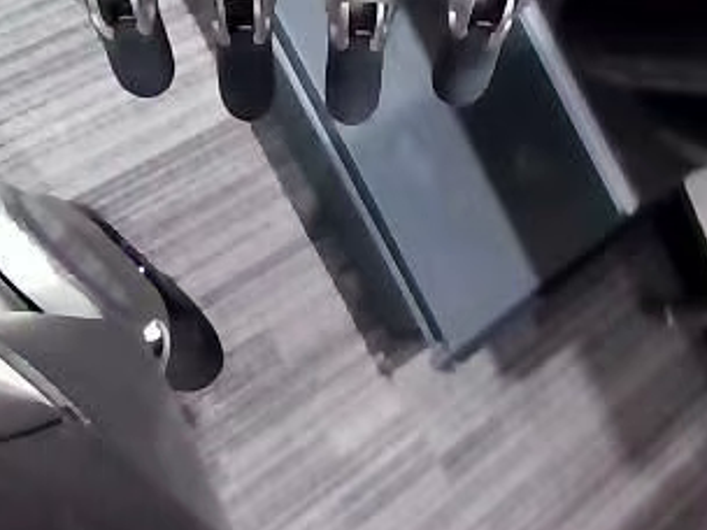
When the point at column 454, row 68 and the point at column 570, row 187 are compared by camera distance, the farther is the point at column 570, row 187.
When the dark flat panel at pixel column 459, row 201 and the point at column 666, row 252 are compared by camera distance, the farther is the point at column 666, row 252.
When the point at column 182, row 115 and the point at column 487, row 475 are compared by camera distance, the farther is the point at column 487, row 475.
